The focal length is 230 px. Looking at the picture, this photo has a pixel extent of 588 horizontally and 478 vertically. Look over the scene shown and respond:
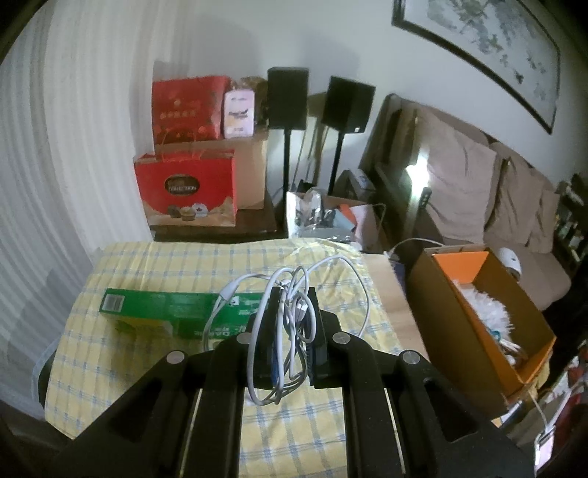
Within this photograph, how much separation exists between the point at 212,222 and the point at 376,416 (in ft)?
2.412

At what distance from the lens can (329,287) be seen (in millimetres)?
358

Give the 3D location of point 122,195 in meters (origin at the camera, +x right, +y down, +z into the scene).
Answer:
(-0.430, -0.105, 0.450)

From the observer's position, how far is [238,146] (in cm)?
65.0

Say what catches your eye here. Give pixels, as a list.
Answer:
- sofa [496,191]
- open orange-lined box [488,309]

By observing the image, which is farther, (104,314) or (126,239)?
(126,239)

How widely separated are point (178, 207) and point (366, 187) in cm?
74.2

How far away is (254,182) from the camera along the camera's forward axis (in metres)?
0.748

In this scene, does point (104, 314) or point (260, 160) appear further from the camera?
point (260, 160)

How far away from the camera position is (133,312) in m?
0.220

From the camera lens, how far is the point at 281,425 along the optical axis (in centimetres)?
19.1

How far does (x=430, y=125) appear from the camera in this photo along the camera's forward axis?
736 mm

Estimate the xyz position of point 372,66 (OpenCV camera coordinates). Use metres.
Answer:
(0.372, -0.791, 0.789)

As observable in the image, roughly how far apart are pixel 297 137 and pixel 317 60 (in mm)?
401

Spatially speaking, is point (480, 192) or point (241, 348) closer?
point (241, 348)

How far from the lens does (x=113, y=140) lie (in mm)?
373

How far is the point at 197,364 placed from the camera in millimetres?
66

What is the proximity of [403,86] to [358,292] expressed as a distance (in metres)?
1.049
